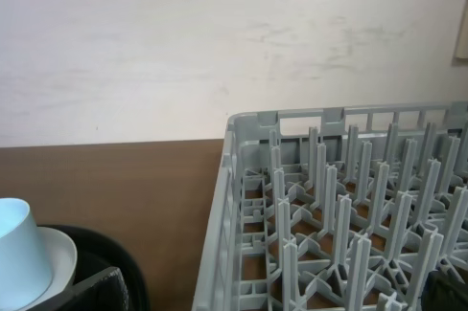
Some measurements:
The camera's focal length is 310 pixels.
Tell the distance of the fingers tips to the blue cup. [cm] 27.1 centimeters.
